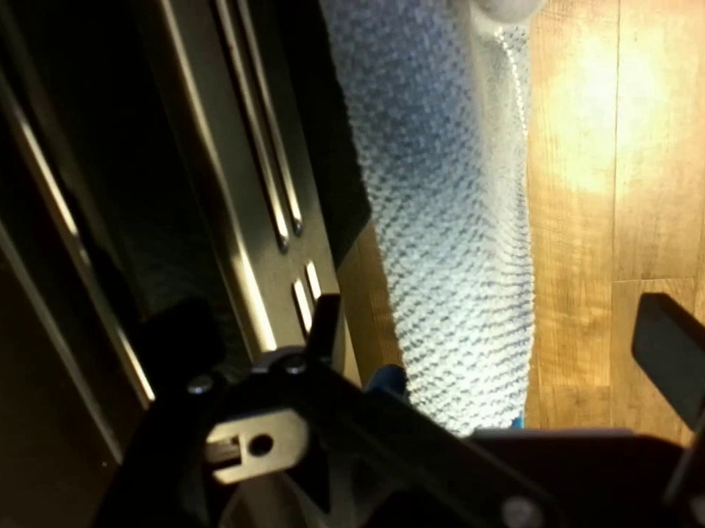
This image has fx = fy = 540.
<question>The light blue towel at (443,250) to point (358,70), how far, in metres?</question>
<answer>About 0.056m.</answer>
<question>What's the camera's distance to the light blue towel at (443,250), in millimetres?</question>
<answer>About 157mm.</answer>
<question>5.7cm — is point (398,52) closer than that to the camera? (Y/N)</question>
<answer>N.</answer>
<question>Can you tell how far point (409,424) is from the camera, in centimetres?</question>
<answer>About 8.9cm.</answer>
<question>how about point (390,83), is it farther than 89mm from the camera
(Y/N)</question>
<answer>Y.</answer>
